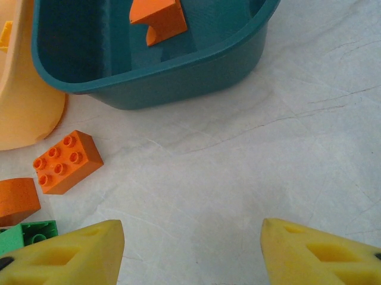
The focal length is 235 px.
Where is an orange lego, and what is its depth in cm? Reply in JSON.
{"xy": [66, 161], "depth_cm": 18.4}
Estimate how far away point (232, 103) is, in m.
0.176
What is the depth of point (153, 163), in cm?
18.3
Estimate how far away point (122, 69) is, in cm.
20.9
